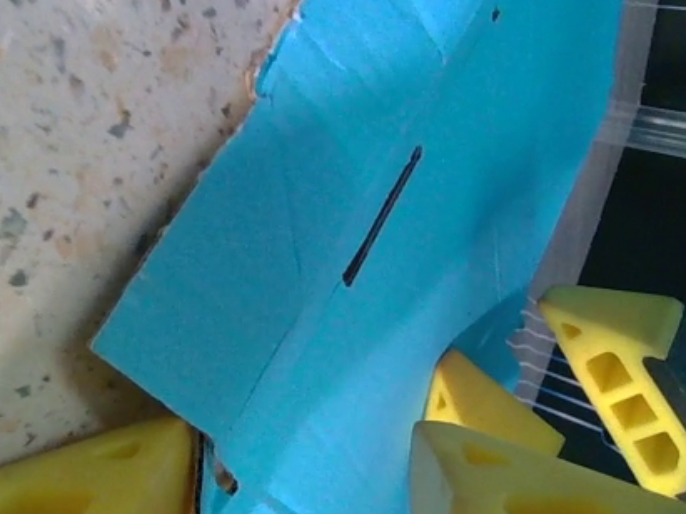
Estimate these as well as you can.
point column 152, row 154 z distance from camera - 0.081 m.
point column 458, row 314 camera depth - 0.237 m.
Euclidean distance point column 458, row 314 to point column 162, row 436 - 0.167 m.
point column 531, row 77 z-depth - 0.234 m.
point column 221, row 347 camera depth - 0.096 m.
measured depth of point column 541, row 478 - 0.075 m.
